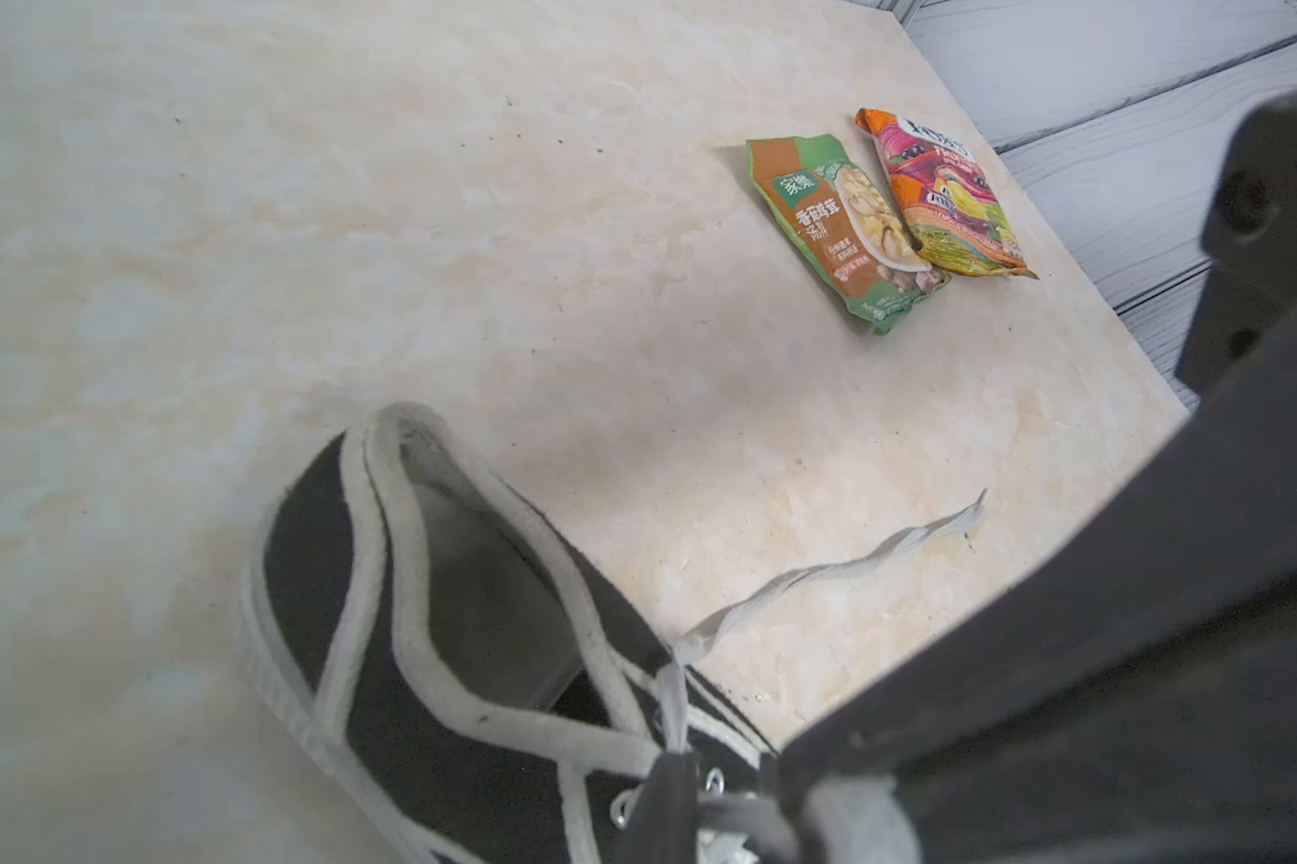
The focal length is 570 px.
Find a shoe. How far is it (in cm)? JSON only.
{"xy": [400, 622], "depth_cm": 11.4}
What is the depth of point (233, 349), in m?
0.197
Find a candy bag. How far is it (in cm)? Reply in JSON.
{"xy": [956, 218], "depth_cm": 43.3}
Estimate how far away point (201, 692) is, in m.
0.156
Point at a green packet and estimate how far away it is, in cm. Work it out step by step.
Position in the image: (848, 233)
Endpoints: (774, 138), (910, 309)
Span in the image = sqrt((910 - 774)^2 + (309 - 138)^2) = 218 px
Real span ≈ 14.4 cm
Depth = focal length * real span / span in the image = 570 * 14.4 / 218 = 37.7 cm
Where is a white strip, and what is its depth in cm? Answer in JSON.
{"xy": [570, 782], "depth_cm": 11.2}
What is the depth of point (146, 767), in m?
0.146
